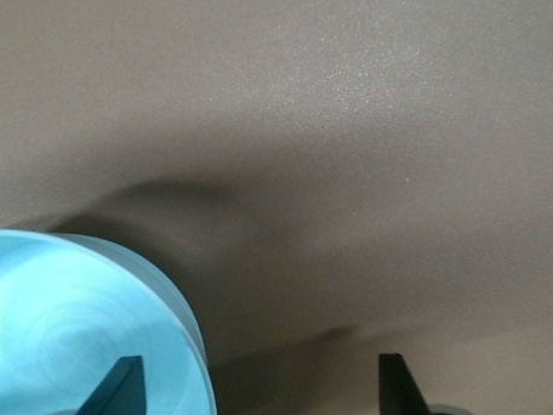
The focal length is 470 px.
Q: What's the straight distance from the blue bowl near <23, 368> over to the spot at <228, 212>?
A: My estimate is 0.10 metres.
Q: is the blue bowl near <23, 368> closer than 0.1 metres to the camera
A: no
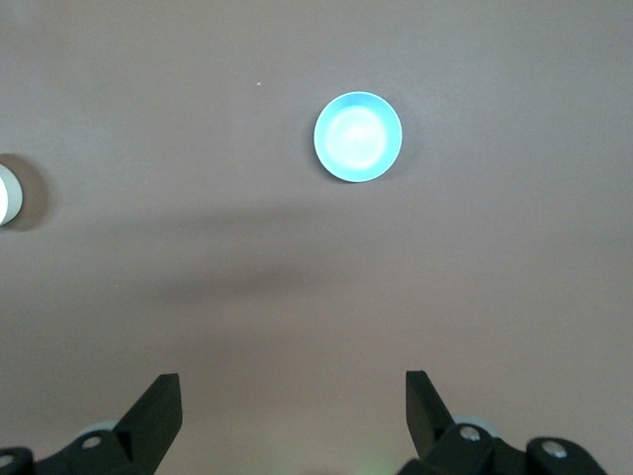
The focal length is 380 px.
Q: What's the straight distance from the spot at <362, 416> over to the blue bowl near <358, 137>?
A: My estimate is 0.46 metres.
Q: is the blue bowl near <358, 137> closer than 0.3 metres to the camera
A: no
